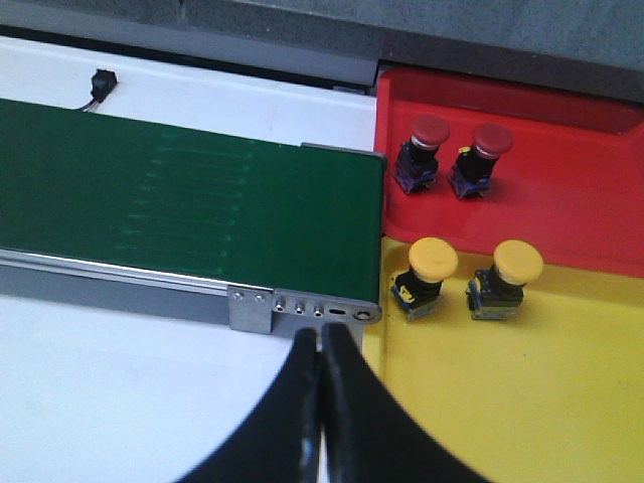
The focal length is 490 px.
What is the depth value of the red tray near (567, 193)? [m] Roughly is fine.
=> 0.54 meters
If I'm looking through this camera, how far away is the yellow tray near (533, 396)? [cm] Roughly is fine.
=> 40 centimeters
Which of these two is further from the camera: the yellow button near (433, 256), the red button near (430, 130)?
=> the red button
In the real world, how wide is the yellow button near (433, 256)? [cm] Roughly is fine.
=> 4 centimeters
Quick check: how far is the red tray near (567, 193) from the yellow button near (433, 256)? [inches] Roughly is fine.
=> 10 inches
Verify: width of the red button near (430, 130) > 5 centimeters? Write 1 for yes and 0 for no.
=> 0
